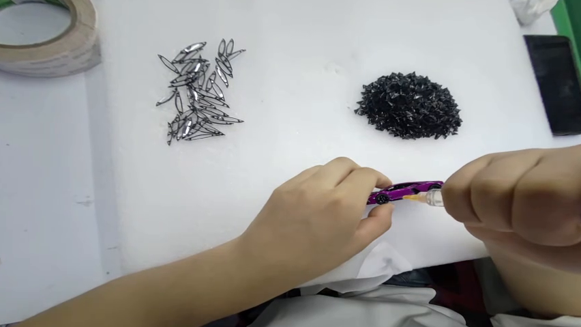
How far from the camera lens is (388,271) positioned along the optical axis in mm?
154

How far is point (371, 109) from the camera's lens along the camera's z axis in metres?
0.205

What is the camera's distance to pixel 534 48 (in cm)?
24.8

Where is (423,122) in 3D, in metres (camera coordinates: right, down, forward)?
(0.122, -0.049, 0.196)

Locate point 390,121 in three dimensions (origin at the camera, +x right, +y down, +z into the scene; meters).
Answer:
(0.092, -0.049, 0.199)

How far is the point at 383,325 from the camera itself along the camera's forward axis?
196 mm

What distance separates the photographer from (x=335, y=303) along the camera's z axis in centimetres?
19.7

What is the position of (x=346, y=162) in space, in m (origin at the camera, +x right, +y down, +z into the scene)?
(0.038, 0.000, 0.142)

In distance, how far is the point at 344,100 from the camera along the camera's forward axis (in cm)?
21.2

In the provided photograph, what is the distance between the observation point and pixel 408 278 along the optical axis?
0.281 metres

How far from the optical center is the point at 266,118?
0.669ft

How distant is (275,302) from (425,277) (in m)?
0.261

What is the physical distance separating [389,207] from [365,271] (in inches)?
3.15

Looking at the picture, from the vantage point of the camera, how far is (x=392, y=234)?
0.544 feet

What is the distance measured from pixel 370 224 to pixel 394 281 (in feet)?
0.842
